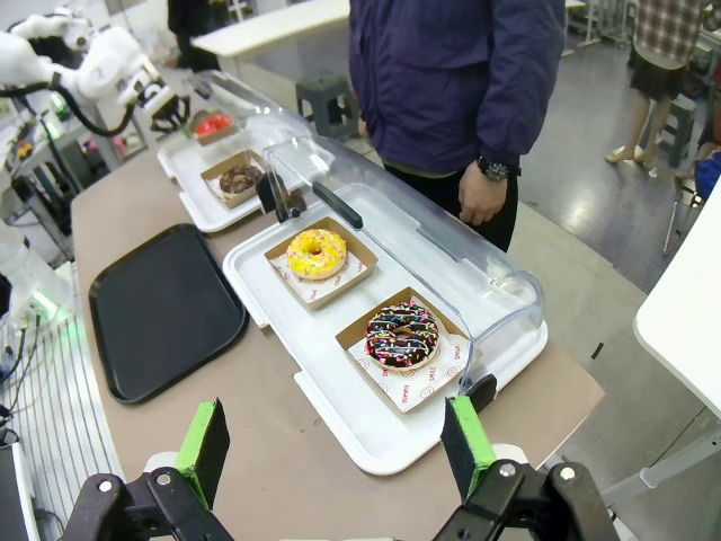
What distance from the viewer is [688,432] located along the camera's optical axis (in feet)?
3.420

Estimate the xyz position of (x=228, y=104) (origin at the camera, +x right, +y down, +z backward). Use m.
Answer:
(-0.255, -0.335, -0.707)

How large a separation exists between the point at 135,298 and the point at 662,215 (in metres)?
2.368

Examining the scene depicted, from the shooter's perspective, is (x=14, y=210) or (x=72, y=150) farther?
(x=72, y=150)

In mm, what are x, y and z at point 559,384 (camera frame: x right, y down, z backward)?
(255, 137, -470)

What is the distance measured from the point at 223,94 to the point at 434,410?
68.9 centimetres

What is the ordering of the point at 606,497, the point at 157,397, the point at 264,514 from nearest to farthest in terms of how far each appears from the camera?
the point at 264,514 < the point at 157,397 < the point at 606,497

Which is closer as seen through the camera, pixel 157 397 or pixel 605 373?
pixel 157 397

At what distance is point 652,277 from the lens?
153.6 centimetres

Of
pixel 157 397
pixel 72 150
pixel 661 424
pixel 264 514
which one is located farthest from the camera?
pixel 72 150

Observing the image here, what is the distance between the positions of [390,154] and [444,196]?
0.496 ft

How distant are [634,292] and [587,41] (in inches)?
139.48

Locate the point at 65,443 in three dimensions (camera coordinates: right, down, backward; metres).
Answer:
(-0.604, 0.337, -0.629)

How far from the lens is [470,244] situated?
44.5 cm

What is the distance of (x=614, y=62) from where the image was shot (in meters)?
3.138

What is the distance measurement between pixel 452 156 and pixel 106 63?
76.1 centimetres

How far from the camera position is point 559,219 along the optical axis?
1.846m

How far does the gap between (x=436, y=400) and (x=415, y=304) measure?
0.434 ft

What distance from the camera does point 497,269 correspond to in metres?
0.420

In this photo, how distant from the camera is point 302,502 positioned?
42.0cm

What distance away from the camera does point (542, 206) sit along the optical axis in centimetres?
191.3

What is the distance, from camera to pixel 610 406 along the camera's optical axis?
3.962 ft
